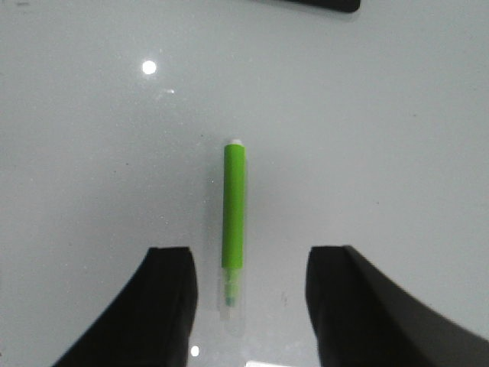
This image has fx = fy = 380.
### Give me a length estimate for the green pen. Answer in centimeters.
About 12.6 centimeters.

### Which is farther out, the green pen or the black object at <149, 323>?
The green pen.

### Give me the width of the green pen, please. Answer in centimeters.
About 1.6 centimeters.

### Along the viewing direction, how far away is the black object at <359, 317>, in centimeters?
About 8.3 centimeters.

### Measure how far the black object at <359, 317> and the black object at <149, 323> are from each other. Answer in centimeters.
About 4.5 centimeters.

